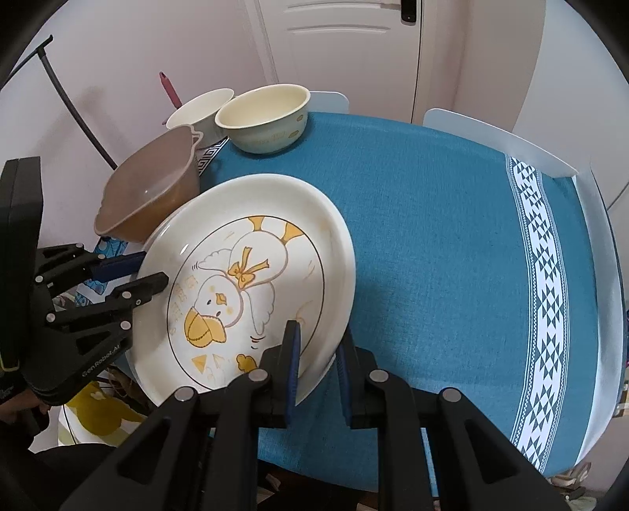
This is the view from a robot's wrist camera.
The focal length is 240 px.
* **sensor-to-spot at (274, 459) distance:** 5 inches
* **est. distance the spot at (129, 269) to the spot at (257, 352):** 4 inches
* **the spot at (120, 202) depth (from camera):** 9 inches
